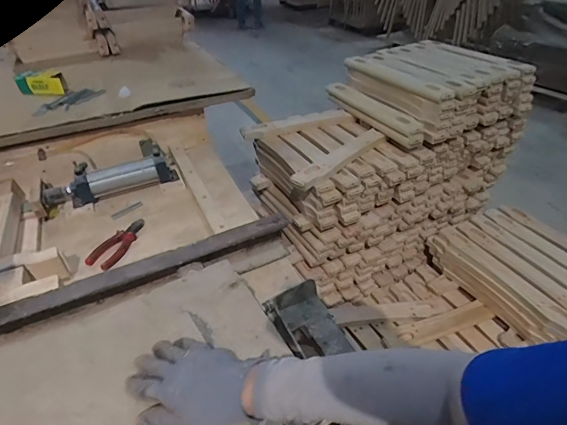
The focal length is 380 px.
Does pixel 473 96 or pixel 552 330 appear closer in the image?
pixel 552 330

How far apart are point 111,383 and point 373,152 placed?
99.8 centimetres

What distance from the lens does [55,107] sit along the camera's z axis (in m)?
1.060

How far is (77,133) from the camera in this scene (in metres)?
1.011

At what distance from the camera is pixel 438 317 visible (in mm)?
1229

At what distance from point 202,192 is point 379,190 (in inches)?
21.69

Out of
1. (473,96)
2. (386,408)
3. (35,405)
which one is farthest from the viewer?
(473,96)

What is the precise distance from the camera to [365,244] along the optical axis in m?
1.298

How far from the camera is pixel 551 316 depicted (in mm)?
1053

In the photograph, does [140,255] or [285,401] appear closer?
[285,401]

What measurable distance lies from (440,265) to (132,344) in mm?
1179

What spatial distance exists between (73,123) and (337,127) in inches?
32.71

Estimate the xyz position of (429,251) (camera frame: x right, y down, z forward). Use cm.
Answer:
(54.6, 14.5, 142.1)

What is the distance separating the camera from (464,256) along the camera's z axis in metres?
1.265

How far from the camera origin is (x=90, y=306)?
67.2cm

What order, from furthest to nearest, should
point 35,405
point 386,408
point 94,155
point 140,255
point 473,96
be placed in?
point 473,96 > point 94,155 > point 140,255 > point 35,405 > point 386,408

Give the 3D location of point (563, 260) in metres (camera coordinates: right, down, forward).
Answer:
(0.889, 0.153, 1.204)

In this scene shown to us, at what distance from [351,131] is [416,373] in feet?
3.593

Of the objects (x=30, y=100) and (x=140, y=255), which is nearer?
(x=140, y=255)

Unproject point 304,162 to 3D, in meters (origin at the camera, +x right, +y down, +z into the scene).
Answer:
(0.067, -0.160, 1.211)

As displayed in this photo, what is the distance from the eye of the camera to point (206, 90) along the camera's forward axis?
41.89 inches

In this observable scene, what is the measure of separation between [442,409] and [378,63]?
131.0 cm

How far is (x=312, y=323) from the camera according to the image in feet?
2.204
